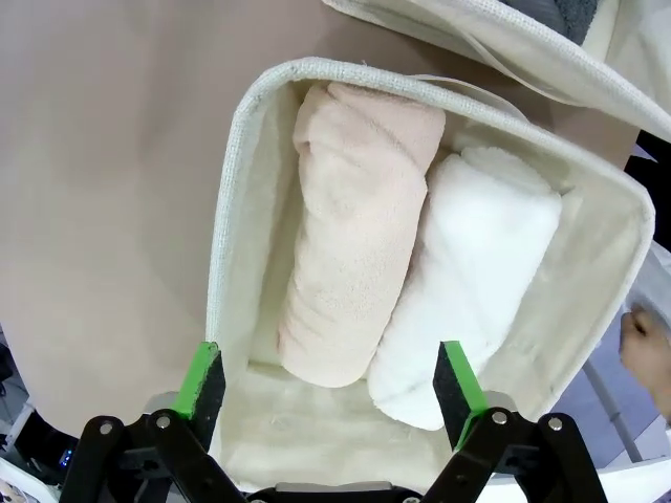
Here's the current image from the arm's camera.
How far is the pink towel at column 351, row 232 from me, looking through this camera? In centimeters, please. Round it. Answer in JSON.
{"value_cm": 19}

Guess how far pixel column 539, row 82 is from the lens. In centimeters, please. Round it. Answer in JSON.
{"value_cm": 15}

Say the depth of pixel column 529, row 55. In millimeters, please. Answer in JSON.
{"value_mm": 117}

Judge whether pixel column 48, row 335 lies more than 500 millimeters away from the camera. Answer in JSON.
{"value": false}

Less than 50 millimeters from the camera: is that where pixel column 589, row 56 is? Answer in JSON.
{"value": false}

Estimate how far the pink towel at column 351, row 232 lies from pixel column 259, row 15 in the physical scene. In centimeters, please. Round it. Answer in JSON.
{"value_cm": 15}

